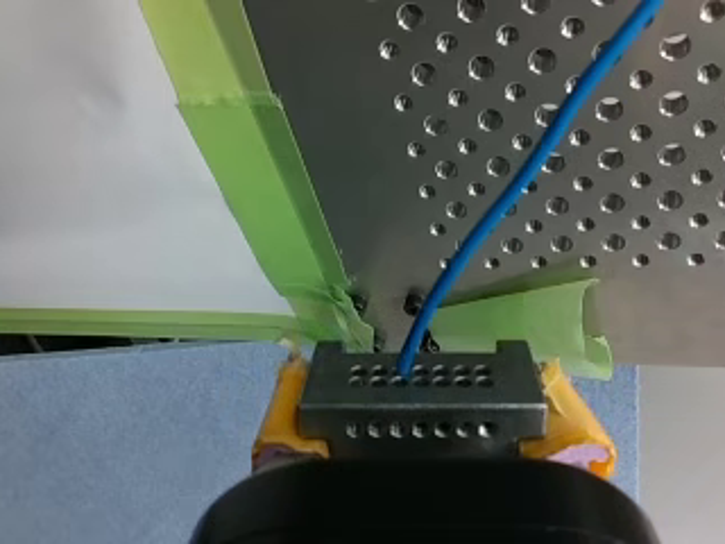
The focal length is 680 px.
[INFO] farther one between pixel (633,175) and the green tape at (263,171): the green tape at (263,171)
[INFO] the worktop at (719,171) depth: 23 cm
[INFO] nearest to cam (pixel (519,223)|pixel (232,422)): pixel (519,223)
[INFO] pixel (261,134) z-depth: 28 cm
[INFO] pixel (504,239) z distance from camera: 28 cm
[INFO] pixel (75,311) distance to camera: 43 cm
[INFO] sensor-to-pixel (19,146) distance: 33 cm
[INFO] Euclidean distance pixel (504,239) to the green tape at (263,171): 11 cm
